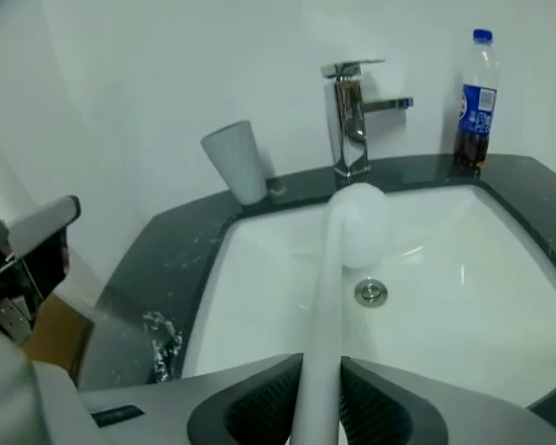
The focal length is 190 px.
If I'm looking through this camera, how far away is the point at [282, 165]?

From the lens, the point at [282, 165] is about 44.9 cm away.

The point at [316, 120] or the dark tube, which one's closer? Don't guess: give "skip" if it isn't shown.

skip

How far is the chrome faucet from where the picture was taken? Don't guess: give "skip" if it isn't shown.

The depth of the chrome faucet is 31.3 cm.

